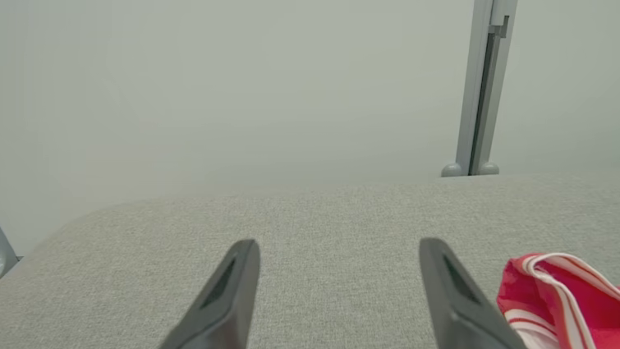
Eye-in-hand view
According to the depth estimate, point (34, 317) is 12 inches from the camera.
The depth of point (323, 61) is 28 inches.
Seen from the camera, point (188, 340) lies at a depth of 3 inches.
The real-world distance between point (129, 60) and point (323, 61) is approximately 13 inches.
